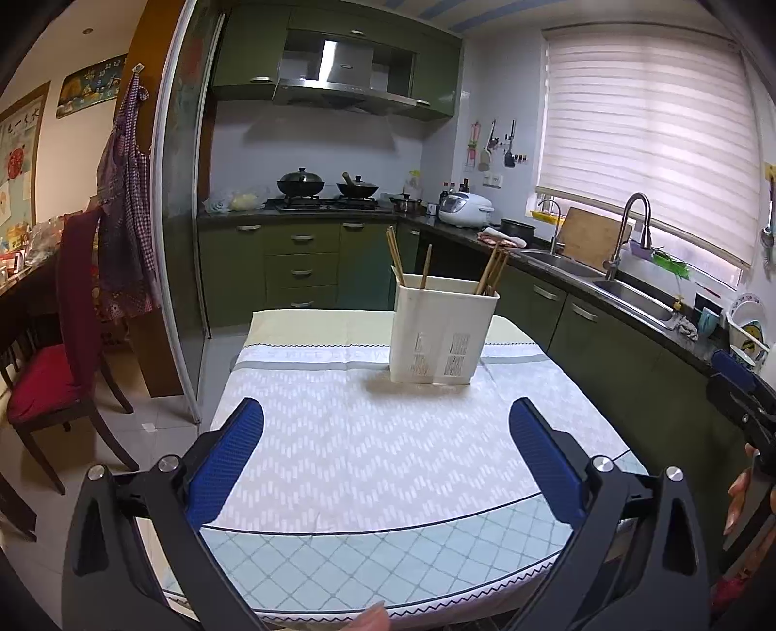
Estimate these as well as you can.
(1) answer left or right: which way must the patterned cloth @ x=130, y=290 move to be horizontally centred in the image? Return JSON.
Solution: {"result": "right"}
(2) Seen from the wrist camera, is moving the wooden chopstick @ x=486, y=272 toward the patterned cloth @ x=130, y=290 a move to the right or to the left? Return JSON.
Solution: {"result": "left"}
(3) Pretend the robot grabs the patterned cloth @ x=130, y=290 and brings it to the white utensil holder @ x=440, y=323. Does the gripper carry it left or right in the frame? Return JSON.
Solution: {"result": "right"}
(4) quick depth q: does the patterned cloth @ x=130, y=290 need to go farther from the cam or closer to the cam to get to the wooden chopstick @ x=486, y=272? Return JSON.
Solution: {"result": "closer"}
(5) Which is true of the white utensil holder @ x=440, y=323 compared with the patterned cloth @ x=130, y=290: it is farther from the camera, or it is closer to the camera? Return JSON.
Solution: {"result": "closer"}
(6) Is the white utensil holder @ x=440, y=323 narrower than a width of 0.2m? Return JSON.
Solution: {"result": true}
